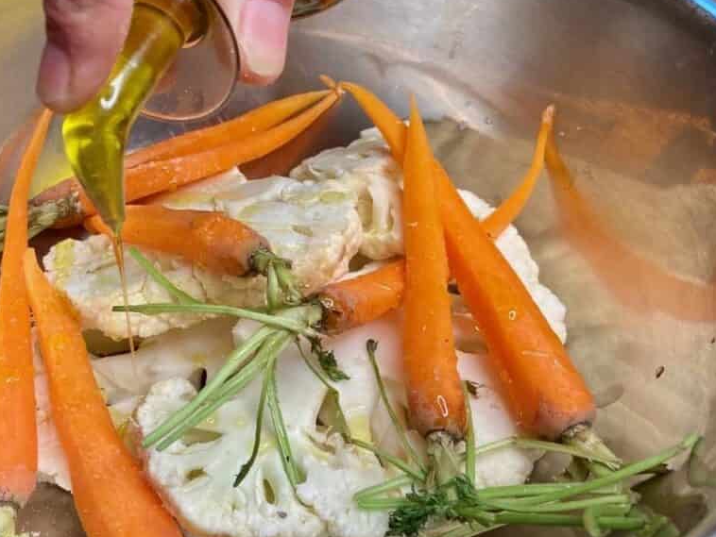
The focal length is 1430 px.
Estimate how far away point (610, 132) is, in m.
0.483
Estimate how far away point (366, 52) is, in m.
0.525
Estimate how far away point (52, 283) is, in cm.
45.6
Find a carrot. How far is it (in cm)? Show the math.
Pixel: (12, 355)
Endpoints: (6, 501), (42, 110)
Apparent size = √((42 - 6)² + (501 - 110)²) = 393 px
True size ≈ 11.7 cm
Distance = focal length · true size / apparent size = 1430 · 11.7 / 393 = 42.6 cm
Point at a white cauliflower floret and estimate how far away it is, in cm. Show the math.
Pixel: (312, 448)
Endpoints: (155, 482), (505, 411)
Apparent size = √((505 - 155)² + (482 - 411)²) = 357 px
True size ≈ 10.1 cm
Distance = focal length · true size / apparent size = 1430 · 10.1 / 357 = 40.5 cm
